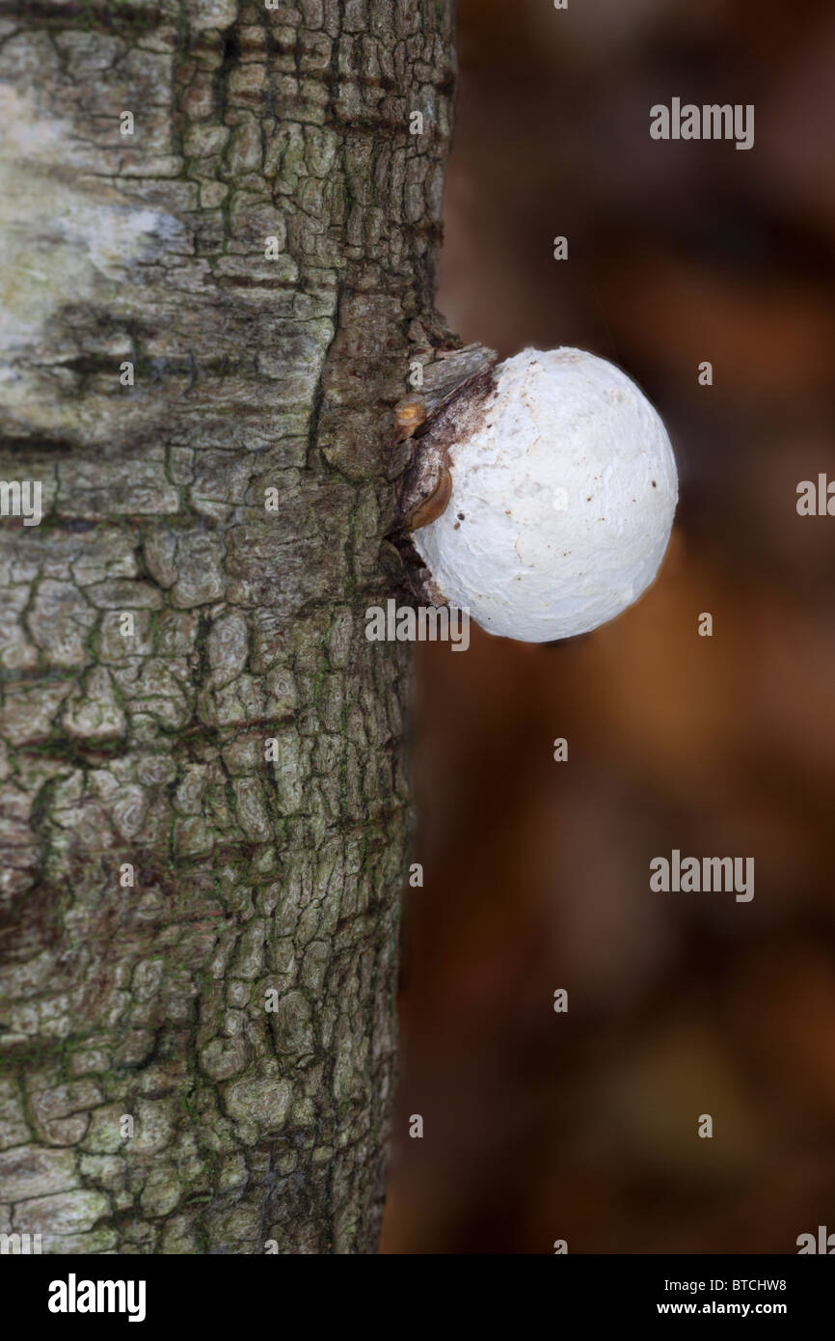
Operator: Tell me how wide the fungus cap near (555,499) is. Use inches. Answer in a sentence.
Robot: The fungus cap near (555,499) measures 1.7in across.
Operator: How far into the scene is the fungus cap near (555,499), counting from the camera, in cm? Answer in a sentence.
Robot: From the viewpoint of this photo, the fungus cap near (555,499) is 24.6cm away.
